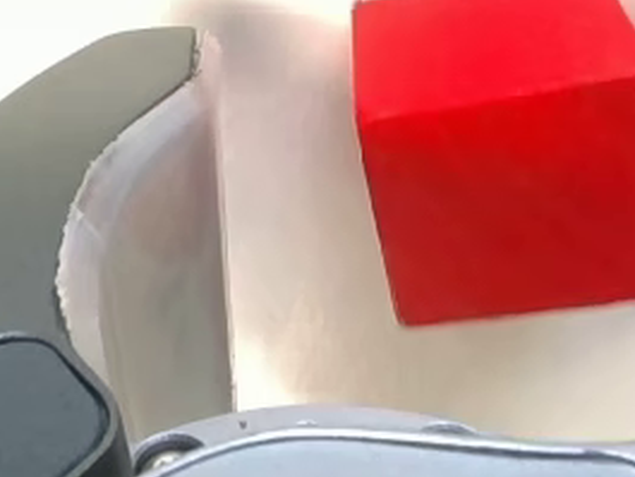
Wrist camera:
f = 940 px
What is the depth value of the surface at 509,377 (mm)? Leave out the unit. -> 192
In terms of depth, which comes first from the camera: the surface at 305,372 or the surface at 257,87? -> surface at 257,87
Of the surface at 73,382 and the surface at 442,111, which one is farther from the camera? -> surface at 442,111
Measure the surface at 305,372 to the surface at 257,87, straight line. Give it in mm. Leave out the unit. -> 66
